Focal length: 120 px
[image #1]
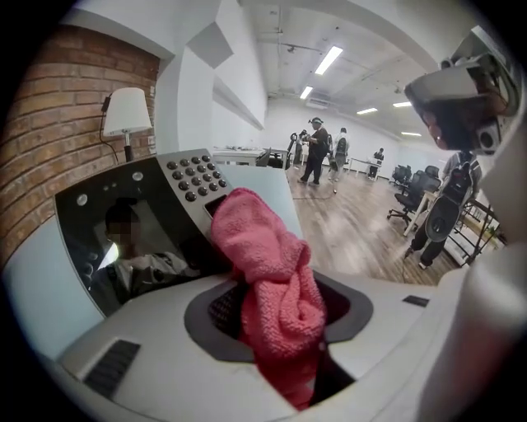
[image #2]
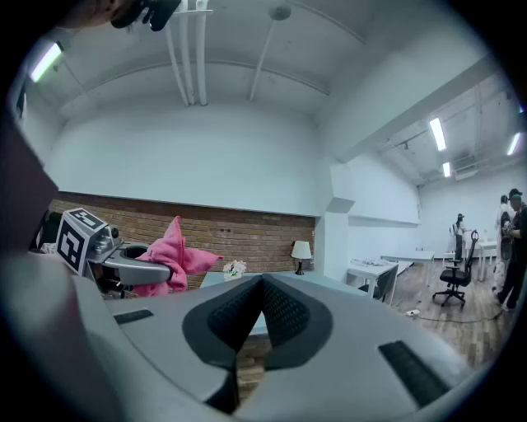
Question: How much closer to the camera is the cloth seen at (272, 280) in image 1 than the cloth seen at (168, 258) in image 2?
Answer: 8 centimeters

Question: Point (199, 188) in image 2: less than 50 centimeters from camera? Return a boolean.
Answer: false

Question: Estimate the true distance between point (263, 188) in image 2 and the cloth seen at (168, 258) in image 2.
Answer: 117 centimeters

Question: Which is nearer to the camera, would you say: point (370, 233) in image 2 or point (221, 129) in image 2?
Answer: point (221, 129) in image 2

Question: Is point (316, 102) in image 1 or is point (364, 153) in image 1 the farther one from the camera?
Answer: point (364, 153) in image 1

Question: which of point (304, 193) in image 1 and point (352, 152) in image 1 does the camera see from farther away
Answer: point (352, 152) in image 1

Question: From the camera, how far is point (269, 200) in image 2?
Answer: 128 centimeters

